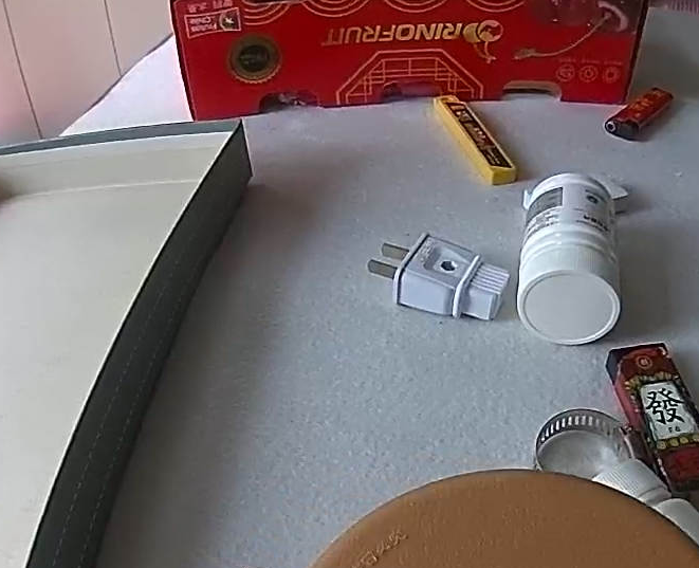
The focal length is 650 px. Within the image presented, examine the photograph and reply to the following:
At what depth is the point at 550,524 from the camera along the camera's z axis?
0.313 ft

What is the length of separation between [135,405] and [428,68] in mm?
272

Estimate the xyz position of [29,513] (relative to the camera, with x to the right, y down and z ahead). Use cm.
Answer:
(-12.3, 7.5, 21.0)

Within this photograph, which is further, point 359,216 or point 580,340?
point 359,216

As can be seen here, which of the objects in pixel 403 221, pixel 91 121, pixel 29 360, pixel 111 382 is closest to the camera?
pixel 111 382

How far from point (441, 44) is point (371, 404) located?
249mm

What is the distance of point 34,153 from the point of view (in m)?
0.362

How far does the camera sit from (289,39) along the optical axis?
383 mm

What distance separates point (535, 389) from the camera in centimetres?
23.0

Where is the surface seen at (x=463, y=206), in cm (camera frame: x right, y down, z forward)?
(5.6, -3.9, 32.1)

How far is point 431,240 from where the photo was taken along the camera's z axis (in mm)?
271

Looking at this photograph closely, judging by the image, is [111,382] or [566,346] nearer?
[111,382]

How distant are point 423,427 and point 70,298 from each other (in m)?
0.183

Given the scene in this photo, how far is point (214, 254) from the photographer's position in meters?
0.310

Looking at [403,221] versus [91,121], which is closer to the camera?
[403,221]

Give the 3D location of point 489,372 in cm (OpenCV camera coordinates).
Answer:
(5.2, 3.3, 23.8)

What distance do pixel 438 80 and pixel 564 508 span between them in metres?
0.347

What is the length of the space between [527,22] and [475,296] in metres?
0.213

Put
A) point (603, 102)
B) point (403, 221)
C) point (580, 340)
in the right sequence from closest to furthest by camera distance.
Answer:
point (580, 340)
point (403, 221)
point (603, 102)

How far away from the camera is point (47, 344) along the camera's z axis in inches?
10.77

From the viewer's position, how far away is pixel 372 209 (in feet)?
1.063

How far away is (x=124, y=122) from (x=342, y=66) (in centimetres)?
16.3

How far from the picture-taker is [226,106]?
41.5 cm
